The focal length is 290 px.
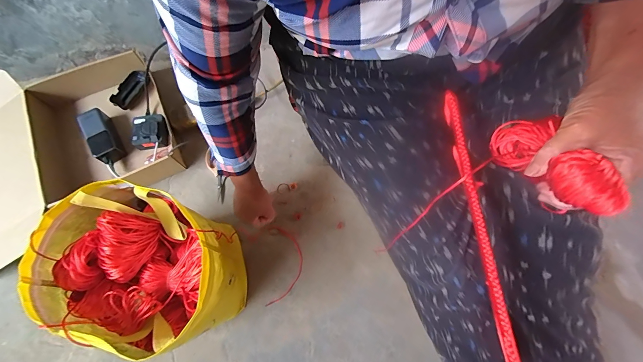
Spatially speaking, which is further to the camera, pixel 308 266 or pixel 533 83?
pixel 308 266

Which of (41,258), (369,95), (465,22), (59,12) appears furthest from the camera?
(59,12)

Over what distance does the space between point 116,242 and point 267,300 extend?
305 millimetres

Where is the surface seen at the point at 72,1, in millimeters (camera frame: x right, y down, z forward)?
(-519, -374, 612)

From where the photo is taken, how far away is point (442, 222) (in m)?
0.379

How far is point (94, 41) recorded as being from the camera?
702mm

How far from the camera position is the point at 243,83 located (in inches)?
14.39

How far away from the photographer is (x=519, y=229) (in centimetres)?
36.1

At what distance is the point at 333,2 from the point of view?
0.753 feet

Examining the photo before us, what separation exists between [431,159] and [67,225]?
0.539m

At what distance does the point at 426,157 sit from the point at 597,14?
21.8 cm

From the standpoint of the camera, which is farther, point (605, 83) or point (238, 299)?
point (238, 299)

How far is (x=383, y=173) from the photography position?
36.5cm

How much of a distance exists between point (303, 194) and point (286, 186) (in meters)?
0.045

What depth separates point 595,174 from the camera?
0.818 feet

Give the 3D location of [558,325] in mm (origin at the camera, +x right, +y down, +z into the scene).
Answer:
(290, 177, 359)

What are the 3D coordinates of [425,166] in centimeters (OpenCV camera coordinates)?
(12.9, -1.8, 36.3)

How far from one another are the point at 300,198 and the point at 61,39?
662 millimetres

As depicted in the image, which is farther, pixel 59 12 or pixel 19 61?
pixel 19 61

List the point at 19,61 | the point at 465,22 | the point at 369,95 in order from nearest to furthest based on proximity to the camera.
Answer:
the point at 465,22 < the point at 369,95 < the point at 19,61

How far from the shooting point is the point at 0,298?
1.975ft

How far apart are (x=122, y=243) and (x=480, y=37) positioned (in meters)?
0.513

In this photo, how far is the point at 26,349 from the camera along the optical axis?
581mm
